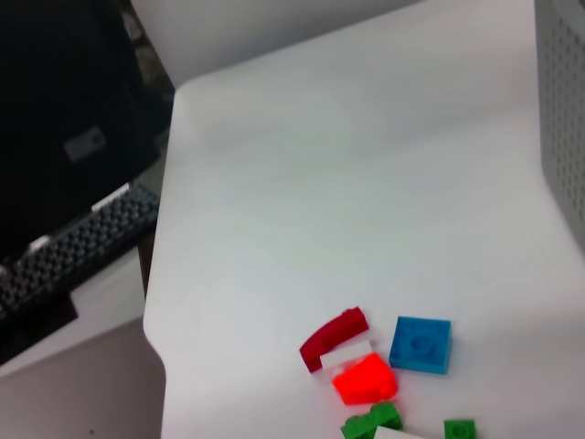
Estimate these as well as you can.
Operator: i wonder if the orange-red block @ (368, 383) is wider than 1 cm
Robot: yes
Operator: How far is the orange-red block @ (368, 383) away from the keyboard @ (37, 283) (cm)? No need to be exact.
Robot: 64 cm
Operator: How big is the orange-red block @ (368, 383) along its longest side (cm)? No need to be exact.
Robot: 3 cm
